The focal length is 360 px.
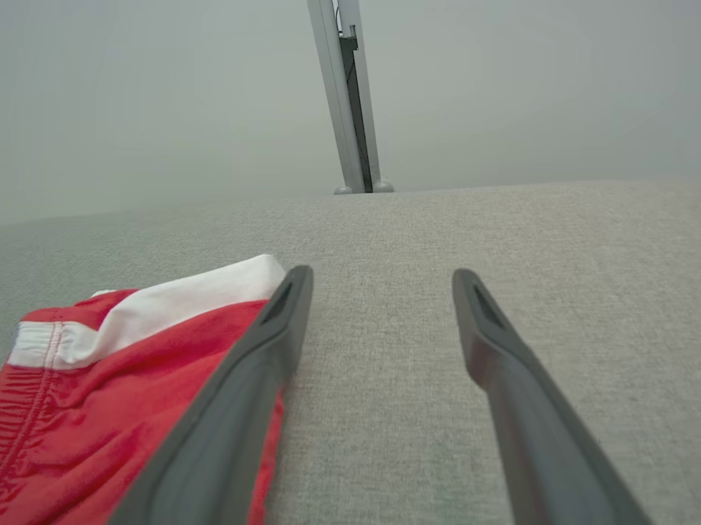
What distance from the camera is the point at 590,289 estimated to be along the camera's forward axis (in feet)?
0.66

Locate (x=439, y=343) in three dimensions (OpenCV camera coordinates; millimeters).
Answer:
(48, 43, 190)

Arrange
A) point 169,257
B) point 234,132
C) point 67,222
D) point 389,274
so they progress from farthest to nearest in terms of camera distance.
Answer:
point 234,132
point 67,222
point 169,257
point 389,274

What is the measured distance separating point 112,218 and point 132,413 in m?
0.36

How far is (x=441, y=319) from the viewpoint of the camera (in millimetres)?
203

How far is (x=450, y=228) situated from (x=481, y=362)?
0.21 m

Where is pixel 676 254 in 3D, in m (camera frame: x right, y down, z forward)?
(0.216, -0.005, 0.213)

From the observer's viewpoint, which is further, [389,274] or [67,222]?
[67,222]

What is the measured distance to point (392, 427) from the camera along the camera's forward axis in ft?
0.52

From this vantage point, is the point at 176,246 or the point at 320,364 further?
the point at 176,246

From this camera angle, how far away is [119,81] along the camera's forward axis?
0.65 metres

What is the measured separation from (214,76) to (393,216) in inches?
18.84

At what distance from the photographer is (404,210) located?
331 mm

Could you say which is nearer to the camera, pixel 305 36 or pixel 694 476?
pixel 694 476

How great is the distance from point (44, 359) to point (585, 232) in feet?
1.08

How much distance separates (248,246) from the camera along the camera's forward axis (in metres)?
0.31

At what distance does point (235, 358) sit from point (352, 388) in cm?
11.3

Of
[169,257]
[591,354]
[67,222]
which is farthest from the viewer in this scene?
[67,222]

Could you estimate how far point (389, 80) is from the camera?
57.2 centimetres

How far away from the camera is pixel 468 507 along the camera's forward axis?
0.13 m

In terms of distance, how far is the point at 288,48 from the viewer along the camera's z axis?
0.57 meters

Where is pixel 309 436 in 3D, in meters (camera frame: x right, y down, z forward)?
(-0.018, 0.078, 0.164)

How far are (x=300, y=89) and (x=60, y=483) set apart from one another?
0.60 m
